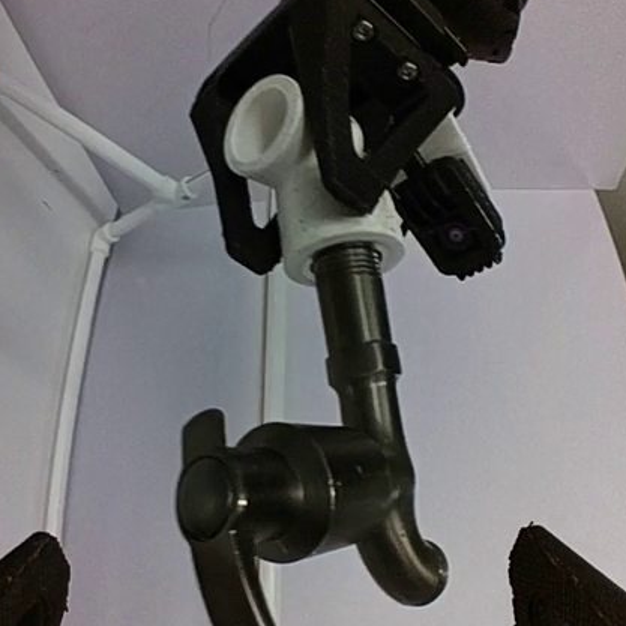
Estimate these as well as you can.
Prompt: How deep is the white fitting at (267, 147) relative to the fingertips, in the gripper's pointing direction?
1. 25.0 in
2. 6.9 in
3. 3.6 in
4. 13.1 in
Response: 3

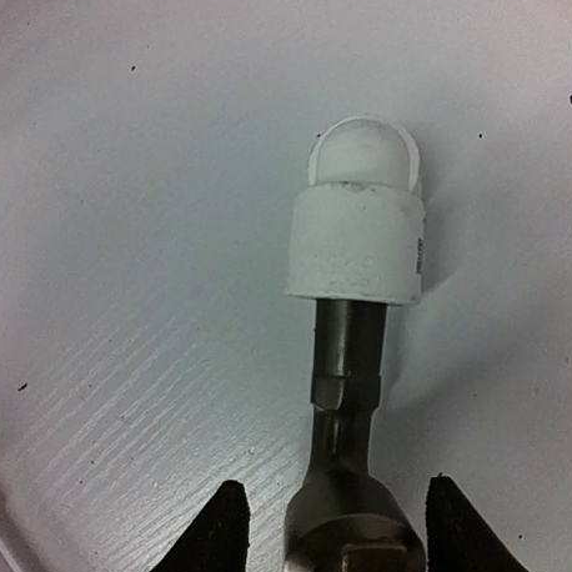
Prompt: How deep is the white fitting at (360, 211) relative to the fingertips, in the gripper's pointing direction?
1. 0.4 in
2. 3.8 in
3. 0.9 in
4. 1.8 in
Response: 4

